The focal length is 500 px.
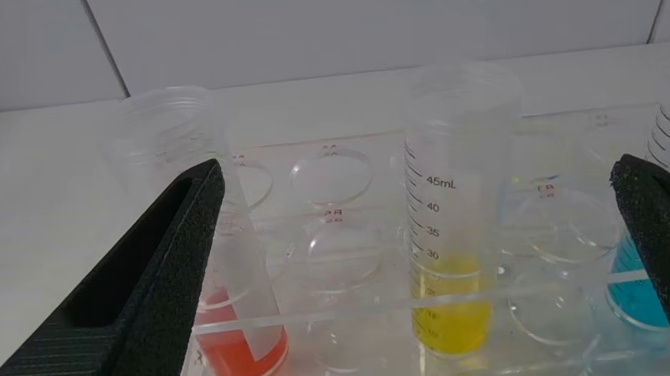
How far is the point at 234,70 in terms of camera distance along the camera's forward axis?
1.228 feet

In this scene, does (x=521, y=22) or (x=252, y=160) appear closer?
(x=252, y=160)

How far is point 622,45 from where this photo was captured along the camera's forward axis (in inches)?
14.51

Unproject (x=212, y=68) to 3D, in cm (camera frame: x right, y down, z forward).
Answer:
(-8.9, -8.8, 37.3)

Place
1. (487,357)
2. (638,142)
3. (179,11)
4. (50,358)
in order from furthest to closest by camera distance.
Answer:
(179,11) > (638,142) > (487,357) > (50,358)

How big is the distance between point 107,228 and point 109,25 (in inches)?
5.79

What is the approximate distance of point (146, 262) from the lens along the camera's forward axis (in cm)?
9.1

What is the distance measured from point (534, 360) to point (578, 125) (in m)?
0.17

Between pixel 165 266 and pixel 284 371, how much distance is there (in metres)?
0.13

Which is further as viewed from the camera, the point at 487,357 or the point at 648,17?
the point at 648,17

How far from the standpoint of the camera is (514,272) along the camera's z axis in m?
0.23

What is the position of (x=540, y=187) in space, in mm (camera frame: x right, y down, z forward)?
(116, 0, 268)

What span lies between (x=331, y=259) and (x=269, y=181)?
0.08 m

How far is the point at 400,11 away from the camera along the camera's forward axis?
345 mm

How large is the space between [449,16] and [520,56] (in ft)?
0.23

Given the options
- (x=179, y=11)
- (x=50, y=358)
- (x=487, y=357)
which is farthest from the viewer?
(x=179, y=11)

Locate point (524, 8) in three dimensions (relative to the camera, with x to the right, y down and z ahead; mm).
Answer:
(138, -131, 345)

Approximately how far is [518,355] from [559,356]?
0.02 meters

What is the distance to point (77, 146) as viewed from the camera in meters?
0.35

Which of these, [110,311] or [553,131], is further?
[553,131]

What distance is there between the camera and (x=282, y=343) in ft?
0.64

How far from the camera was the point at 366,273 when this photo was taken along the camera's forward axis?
24.1 cm

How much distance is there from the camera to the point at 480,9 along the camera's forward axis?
1.134 feet
